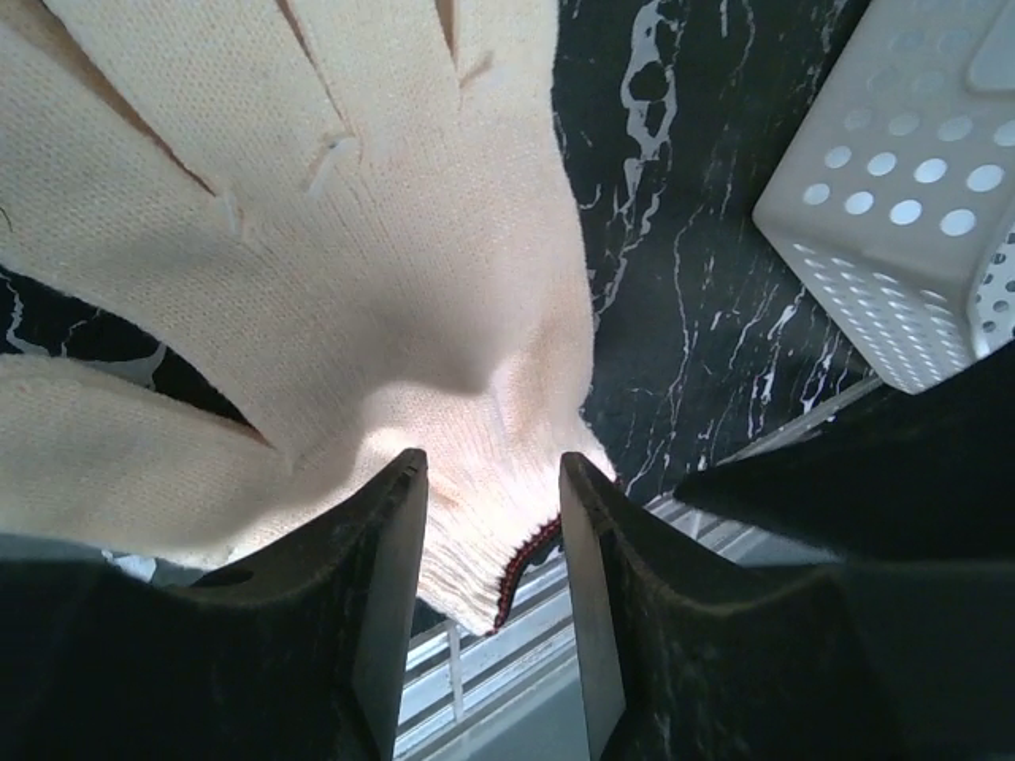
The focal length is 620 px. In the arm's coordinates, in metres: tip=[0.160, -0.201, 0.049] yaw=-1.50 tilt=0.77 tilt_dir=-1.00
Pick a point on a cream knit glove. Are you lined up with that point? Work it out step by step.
Cream knit glove: pixel (314, 191)
Going straight down, the gripper lands at: (441, 426)
Offset right in the image ≈ -0.024 m
Offset up in the image ≈ 0.063 m
Image right, in the arm's axes = (cos(yaw), sin(yaw)) = (cos(-1.50), sin(-1.50)) = (0.071, -0.997)
Image up, in the arm's axes = (-sin(yaw), cos(yaw)) = (0.997, 0.071)
Move = offset right * image right + offset up * image up = -0.024 * (0.071, -0.997) + 0.063 * (0.997, 0.071) = (0.061, 0.028) m
New position = tip + move = (0.160, -0.201) + (0.061, 0.028) = (0.221, -0.173) m
Length of the move = sqrt(0.061^2 + 0.028^2) = 0.067 m
Lined up (within 0.02 m)? 0.067 >= 0.02, so no
